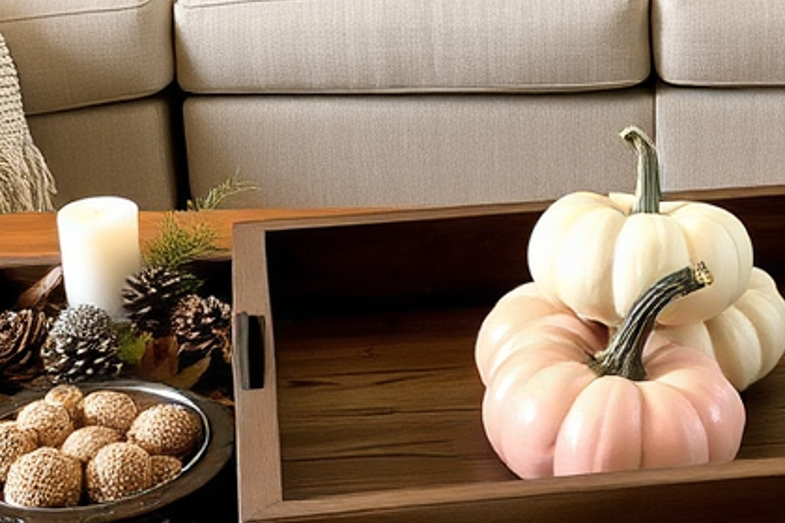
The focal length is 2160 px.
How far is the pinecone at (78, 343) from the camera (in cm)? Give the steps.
Opposite edges: (41, 355), (121, 355)
Real size ~ 6.6 cm
Apparent size = 121 - 41 = 80 px
Distance = focal length * real size / apparent size = 2160 * 6.6 / 80 = 178.2 cm
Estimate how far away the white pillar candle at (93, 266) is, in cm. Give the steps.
Opposite edges: (108, 196), (114, 321)
Real size ~ 10.9 cm
Apparent size = sqrt((114 - 108)**2 + (321 - 196)**2) = 125 px
Distance = focal length * real size / apparent size = 2160 * 10.9 / 125 = 188.4 cm
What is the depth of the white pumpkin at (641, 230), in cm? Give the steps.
Opposite edges: (571, 193), (707, 320)
Real size ~ 14.1 cm
Apparent size = sqrt((707 - 571)**2 + (320 - 193)**2) = 186 px
Distance = focal length * real size / apparent size = 2160 * 14.1 / 186 = 163.7 cm
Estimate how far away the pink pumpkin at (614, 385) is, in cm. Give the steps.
Opposite edges: (483, 404), (743, 405)
Real size ~ 18.4 cm
Apparent size = sqrt((743 - 483)**2 + (405 - 404)**2) = 260 px
Distance = focal length * real size / apparent size = 2160 * 18.4 / 260 = 152.9 cm
